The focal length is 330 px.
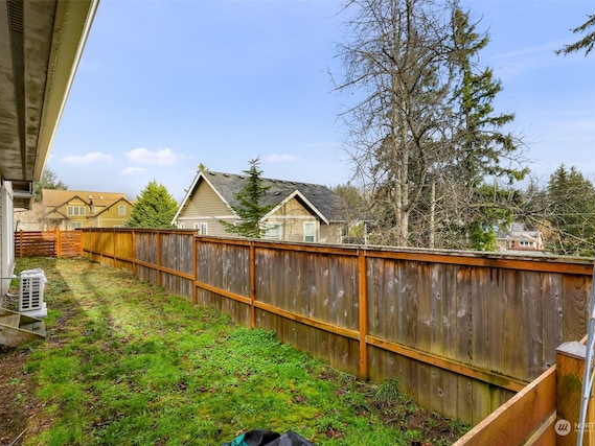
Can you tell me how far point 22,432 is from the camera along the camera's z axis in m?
2.80

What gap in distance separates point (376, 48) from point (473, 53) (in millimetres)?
2085

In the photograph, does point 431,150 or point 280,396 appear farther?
point 431,150

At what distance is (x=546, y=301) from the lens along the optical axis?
2338mm

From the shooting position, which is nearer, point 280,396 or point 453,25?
point 280,396

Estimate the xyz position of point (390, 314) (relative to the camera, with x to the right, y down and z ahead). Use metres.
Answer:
(0.94, 0.92, 3.29)

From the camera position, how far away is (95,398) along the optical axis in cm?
333

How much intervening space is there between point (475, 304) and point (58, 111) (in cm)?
437

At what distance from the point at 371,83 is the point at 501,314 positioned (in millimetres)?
5777

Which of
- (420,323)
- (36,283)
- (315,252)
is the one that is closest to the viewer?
(420,323)

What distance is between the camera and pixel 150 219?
26135 mm

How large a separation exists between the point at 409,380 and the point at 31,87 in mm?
4246

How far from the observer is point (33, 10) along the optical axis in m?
1.71

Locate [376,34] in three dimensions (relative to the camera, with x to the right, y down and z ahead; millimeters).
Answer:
(1679, -3970, 6909)

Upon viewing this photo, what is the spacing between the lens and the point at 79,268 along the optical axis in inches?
471

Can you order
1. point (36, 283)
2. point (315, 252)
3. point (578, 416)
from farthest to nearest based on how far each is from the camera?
point (36, 283)
point (315, 252)
point (578, 416)

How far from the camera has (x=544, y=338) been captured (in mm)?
2346

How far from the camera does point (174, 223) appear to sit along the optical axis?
20.0 metres

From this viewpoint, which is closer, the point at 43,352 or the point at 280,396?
the point at 280,396

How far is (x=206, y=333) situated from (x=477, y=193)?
20.2ft

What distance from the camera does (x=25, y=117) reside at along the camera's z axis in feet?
11.6

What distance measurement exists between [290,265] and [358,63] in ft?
16.2

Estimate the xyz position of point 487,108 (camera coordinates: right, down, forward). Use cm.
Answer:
(824, -498, 1416)
